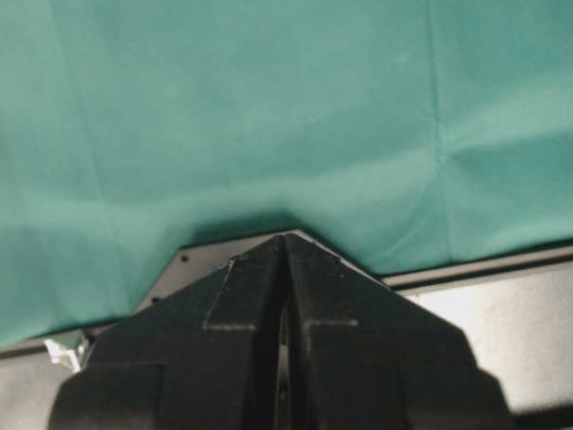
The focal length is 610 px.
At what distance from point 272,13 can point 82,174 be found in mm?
166

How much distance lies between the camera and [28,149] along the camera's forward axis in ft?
1.333

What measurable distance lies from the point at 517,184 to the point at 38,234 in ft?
1.116

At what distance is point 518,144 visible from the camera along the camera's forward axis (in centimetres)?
42.4

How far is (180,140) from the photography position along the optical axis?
0.410m

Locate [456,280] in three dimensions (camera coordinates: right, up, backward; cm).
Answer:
(12.9, -5.0, -46.3)

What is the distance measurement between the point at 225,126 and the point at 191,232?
0.266 feet

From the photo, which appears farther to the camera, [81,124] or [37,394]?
[37,394]

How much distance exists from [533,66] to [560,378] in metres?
0.262

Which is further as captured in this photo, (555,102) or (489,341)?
(489,341)

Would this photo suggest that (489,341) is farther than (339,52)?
Yes

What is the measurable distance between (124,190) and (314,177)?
0.131 metres

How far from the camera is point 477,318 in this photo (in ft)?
1.569

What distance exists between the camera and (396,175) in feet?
1.405

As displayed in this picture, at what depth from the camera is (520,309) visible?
477 millimetres

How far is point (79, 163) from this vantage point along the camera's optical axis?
41.1 cm

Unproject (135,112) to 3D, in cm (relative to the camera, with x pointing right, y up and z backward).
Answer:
(-9.9, 6.7, -40.2)

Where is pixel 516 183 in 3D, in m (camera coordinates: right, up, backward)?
(0.163, 0.022, -0.436)

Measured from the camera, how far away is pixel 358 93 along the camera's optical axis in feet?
1.330

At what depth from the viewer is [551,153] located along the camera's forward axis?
0.428 metres

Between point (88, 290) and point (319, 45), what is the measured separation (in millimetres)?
239
